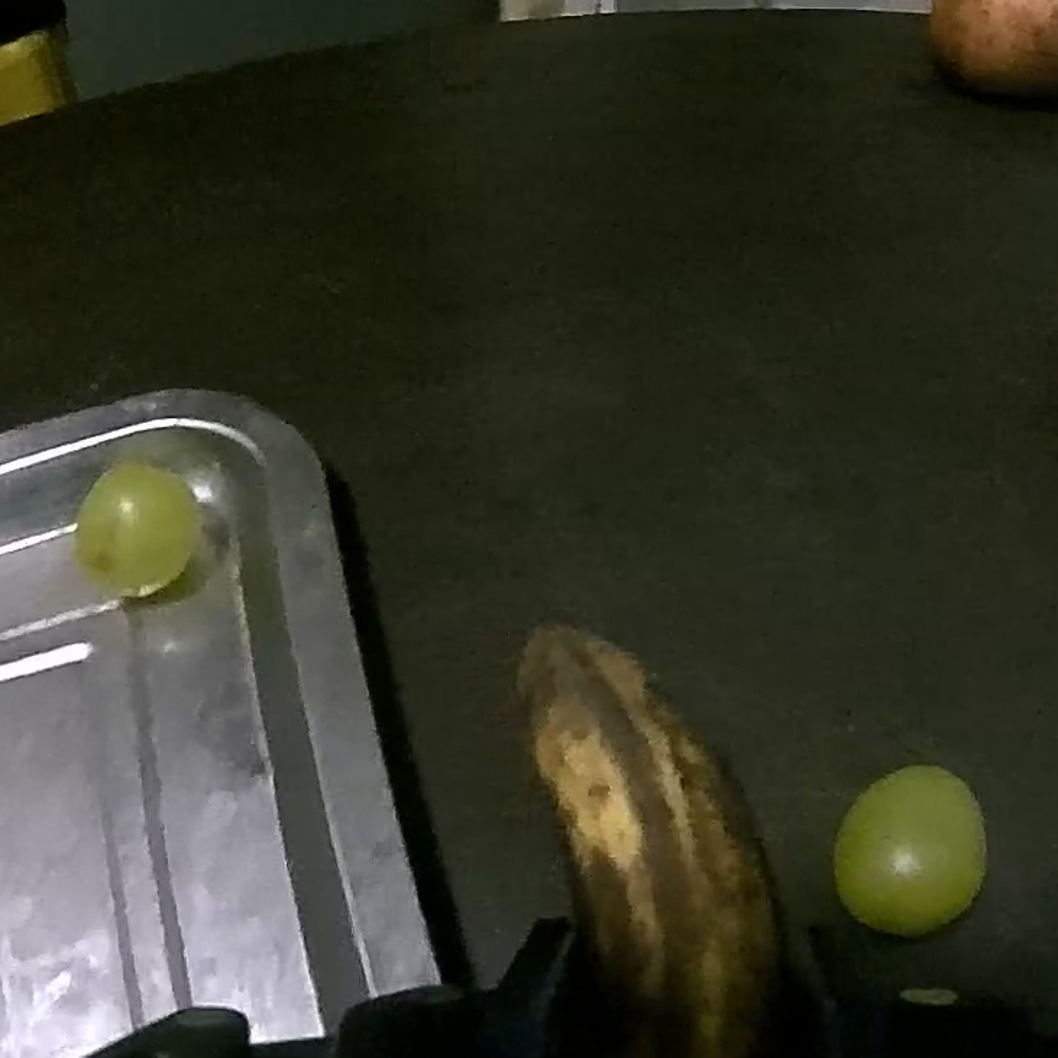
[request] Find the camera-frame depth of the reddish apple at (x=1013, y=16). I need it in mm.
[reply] 310 mm
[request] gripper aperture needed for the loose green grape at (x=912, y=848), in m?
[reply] 0.026 m
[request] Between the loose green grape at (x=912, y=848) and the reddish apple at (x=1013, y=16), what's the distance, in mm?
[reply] 309 mm
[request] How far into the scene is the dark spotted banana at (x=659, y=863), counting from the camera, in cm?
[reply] 14.9 cm
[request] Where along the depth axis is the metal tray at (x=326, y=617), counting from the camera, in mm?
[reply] 185 mm
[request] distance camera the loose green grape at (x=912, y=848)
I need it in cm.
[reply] 16.8 cm
